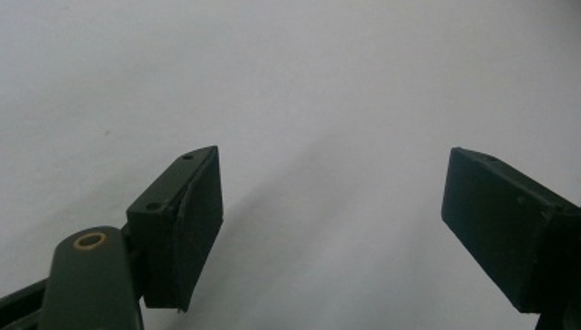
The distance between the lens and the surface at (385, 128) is 16.7 cm.
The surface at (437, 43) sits 20.2 cm from the camera.
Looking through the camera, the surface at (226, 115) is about 14.9 cm away.
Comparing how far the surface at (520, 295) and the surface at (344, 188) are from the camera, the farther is the surface at (344, 188).
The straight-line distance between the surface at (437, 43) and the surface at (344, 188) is 12.1 cm.
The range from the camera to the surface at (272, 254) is 13.1 cm.
